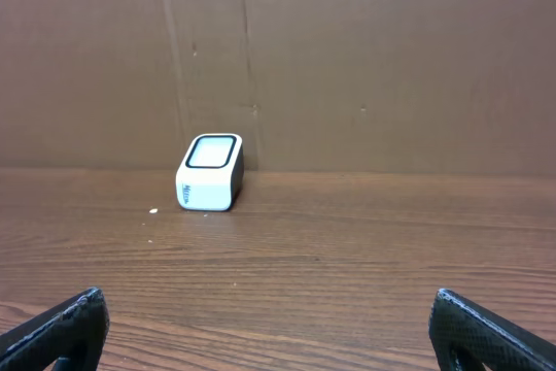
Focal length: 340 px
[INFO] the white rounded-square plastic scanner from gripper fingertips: 17.2 inches.
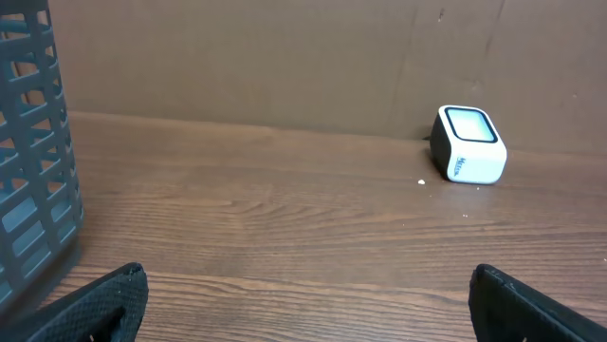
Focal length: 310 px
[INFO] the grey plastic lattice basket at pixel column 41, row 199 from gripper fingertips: 9.0 inches.
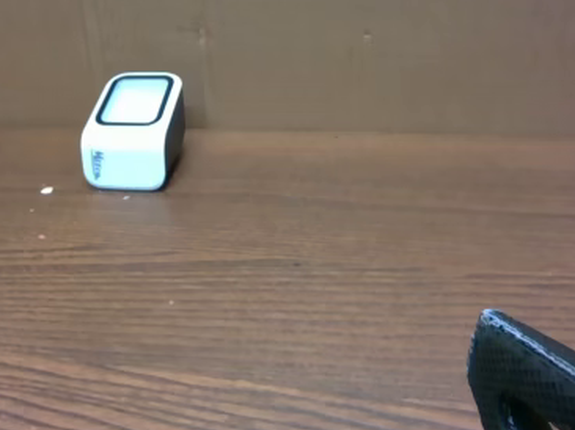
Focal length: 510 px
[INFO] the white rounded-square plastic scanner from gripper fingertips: 17.3 inches.
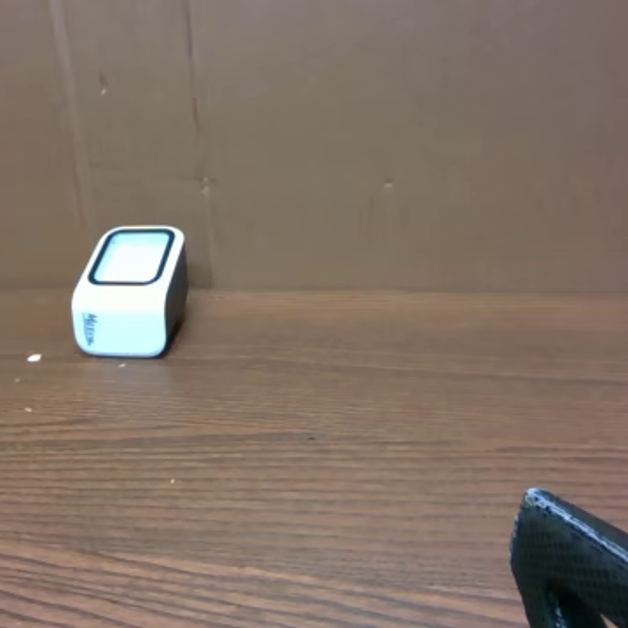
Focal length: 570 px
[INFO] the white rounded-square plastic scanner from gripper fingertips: 17.0 inches.
